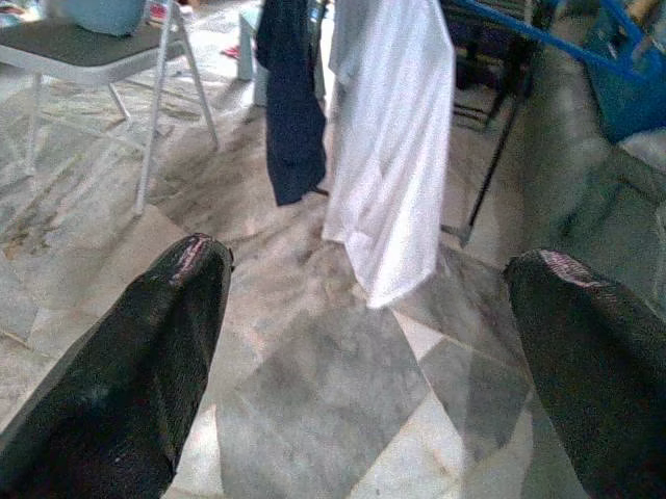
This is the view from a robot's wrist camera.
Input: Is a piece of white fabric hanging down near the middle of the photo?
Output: Yes, it is.
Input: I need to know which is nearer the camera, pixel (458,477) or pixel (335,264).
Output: pixel (458,477)
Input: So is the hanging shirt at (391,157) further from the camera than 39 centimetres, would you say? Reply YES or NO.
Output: YES.
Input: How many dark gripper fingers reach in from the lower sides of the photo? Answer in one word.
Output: Two
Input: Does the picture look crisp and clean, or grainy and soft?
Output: The picture looks grainy and soft.
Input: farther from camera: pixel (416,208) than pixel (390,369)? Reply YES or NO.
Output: NO.
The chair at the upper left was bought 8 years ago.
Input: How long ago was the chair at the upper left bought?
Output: The chair was bought 8 years ago.
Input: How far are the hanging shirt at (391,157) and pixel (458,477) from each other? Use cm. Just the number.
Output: 59.6
